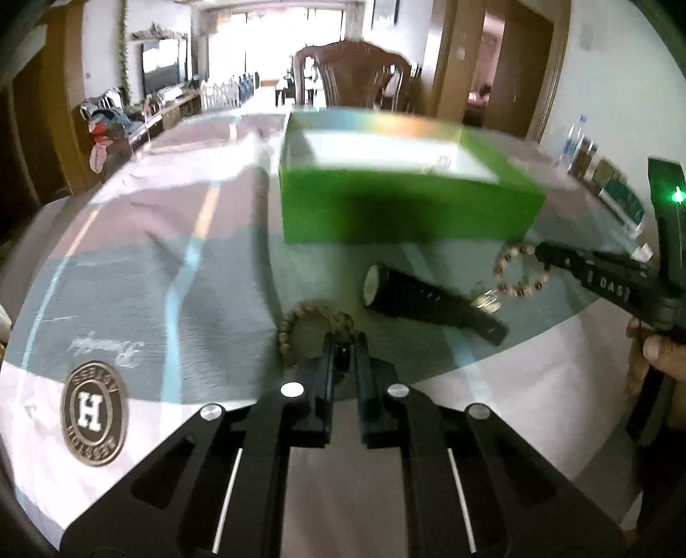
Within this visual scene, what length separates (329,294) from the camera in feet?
0.632

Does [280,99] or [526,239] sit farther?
[280,99]

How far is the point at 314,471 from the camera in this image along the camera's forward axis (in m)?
0.109

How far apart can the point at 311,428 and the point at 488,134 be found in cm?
88.2

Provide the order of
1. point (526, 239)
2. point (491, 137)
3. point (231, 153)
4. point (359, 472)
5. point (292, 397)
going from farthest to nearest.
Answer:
point (491, 137), point (231, 153), point (526, 239), point (359, 472), point (292, 397)

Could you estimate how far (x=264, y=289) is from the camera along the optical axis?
18.7 centimetres

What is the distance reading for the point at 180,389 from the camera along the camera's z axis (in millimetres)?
128

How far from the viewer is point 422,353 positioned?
0.541 ft

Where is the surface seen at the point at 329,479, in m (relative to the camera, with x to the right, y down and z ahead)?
(-0.007, 0.108, 0.106)

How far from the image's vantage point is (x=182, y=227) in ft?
0.755

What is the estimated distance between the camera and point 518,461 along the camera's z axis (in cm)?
3.9

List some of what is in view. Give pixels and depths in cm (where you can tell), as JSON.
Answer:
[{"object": "gold ring", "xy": [487, 303]}, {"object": "black watch", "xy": [425, 296], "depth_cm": 16.9}, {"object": "wooden chair", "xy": [356, 77], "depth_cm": 78.4}, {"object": "patterned cloth", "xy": [150, 258], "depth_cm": 19.8}, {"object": "green open box", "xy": [407, 206], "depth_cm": 20.9}, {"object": "brown bead bracelet", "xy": [292, 326]}]

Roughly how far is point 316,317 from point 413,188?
123 millimetres

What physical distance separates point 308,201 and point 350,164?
0.184 meters

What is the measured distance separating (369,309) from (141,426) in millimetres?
177

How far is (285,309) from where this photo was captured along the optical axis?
18.1cm

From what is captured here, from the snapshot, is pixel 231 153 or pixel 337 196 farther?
pixel 231 153

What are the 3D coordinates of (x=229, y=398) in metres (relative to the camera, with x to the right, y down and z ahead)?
(-0.066, 0.074, 0.130)
